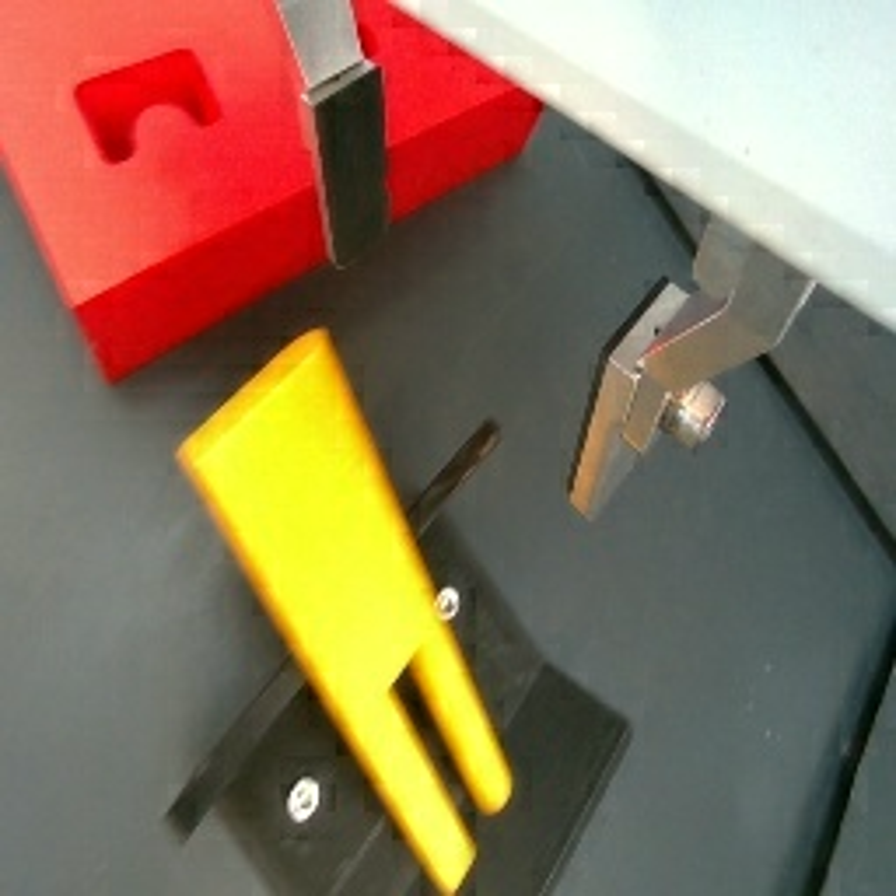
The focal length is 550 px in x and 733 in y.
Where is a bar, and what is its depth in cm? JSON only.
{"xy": [351, 596], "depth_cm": 14.5}
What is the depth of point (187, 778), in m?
0.191
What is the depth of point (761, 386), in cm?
32.6
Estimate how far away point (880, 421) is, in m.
0.310
